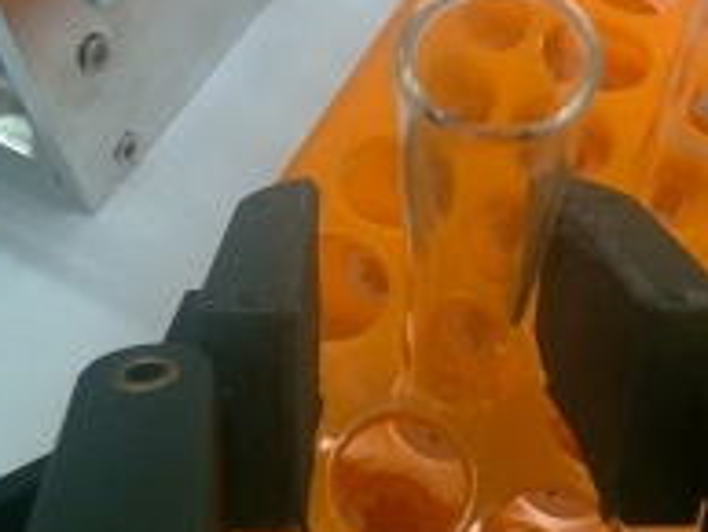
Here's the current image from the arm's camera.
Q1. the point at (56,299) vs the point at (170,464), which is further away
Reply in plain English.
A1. The point at (56,299) is the more distant one.

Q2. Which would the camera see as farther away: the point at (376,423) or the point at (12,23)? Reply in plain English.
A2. That's the point at (12,23).

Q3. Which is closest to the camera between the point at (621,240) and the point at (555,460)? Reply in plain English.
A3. That would be the point at (621,240).

